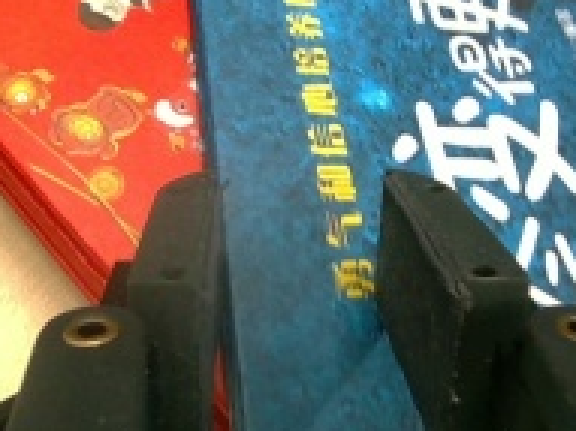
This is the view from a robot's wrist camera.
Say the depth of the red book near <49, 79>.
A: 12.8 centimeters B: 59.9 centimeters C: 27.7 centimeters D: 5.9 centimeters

A

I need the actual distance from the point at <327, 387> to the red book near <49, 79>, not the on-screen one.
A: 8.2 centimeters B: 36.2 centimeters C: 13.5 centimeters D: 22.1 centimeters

A

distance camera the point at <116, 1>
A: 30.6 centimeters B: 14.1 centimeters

B

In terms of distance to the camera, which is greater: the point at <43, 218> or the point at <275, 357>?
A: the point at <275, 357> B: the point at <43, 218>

B

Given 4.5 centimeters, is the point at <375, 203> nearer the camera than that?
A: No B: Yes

A

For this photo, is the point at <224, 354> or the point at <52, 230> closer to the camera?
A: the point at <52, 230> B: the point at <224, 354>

B

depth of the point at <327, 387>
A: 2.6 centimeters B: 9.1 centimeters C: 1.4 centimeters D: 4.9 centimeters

B

